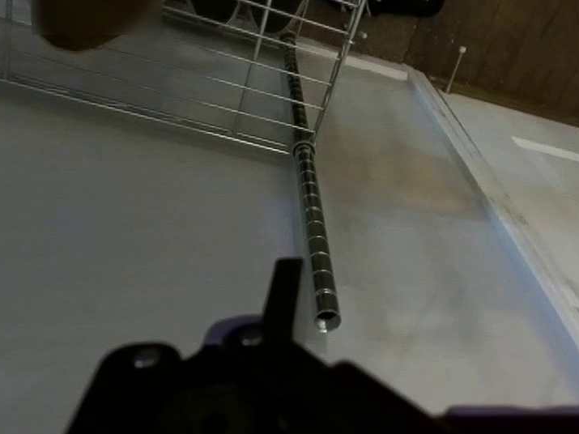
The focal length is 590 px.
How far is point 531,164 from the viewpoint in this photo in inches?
40.95

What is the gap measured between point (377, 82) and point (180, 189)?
64.7 cm

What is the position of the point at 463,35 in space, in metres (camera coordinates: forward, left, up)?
(1.253, -0.376, 0.393)

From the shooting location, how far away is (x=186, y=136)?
0.72 metres

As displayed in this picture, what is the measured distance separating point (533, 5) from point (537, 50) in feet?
0.35

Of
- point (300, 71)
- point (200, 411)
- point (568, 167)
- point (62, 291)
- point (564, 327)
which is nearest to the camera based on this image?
point (200, 411)

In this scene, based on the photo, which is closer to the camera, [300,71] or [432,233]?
[432,233]

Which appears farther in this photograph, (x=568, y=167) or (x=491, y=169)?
(x=568, y=167)

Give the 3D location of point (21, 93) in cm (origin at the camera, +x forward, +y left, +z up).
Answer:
(69.1, 29.0, 13.5)

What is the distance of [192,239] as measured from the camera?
55.4 cm

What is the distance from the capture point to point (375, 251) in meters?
0.63

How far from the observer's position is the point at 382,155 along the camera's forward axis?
859mm

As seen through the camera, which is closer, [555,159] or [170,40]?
[170,40]

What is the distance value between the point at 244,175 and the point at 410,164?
291 mm

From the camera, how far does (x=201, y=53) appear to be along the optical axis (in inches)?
36.69

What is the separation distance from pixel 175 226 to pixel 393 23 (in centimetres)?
83.9

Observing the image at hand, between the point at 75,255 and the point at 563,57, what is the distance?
1209 millimetres

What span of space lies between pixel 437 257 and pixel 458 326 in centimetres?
11.5

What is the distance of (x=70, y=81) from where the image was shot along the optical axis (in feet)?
2.41

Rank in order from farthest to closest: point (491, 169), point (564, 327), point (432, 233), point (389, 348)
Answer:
point (491, 169)
point (432, 233)
point (564, 327)
point (389, 348)

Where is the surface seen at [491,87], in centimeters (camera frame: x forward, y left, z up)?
(133.3, -46.8, 30.1)

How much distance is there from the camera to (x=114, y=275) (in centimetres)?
48.7

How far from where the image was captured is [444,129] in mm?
997
